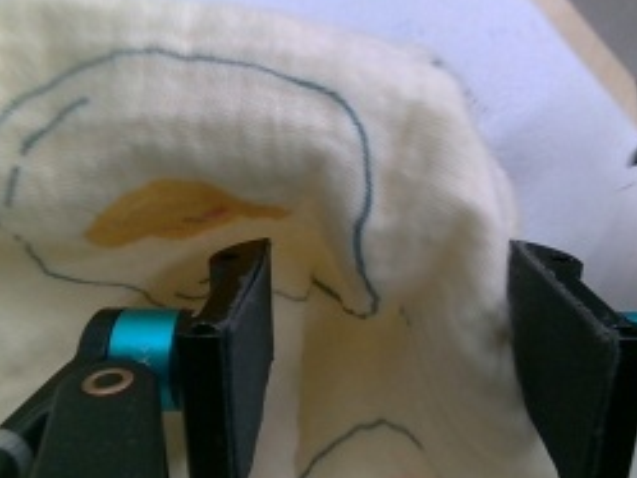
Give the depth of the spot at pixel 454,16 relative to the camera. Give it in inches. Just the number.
10.8

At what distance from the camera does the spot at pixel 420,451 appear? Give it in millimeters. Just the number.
105

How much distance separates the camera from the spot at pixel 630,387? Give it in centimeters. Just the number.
6.8

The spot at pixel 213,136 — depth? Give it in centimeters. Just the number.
9.8

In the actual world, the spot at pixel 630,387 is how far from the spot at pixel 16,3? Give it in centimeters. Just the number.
10.9

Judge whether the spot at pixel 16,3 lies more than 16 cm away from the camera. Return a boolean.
false

